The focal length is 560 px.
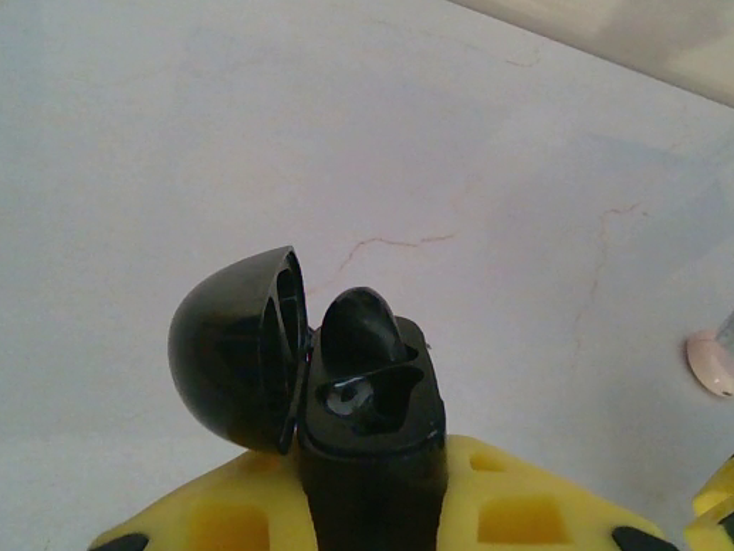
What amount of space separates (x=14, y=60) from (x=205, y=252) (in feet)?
0.46

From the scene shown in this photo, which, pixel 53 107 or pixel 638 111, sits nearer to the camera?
pixel 53 107

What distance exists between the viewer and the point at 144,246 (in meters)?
0.26

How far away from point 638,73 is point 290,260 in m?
0.69

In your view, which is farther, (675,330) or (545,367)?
(675,330)

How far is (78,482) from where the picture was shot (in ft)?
0.67

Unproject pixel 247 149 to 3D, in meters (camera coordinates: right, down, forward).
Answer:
(-0.069, -0.073, 0.321)

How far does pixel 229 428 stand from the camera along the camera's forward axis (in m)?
0.07

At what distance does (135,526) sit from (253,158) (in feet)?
0.90

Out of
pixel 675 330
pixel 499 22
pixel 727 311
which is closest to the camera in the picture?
pixel 675 330

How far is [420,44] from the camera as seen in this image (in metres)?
0.46

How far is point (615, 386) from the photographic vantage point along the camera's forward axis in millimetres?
357

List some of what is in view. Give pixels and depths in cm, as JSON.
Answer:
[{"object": "black charging case", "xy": [371, 456], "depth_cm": 6.8}]

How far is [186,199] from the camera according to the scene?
0.28 m

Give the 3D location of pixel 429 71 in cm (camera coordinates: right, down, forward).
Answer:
(5.1, -16.6, 44.8)

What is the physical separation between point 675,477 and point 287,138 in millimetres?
315

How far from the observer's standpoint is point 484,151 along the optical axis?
1.394 ft

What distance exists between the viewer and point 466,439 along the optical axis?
0.283 feet
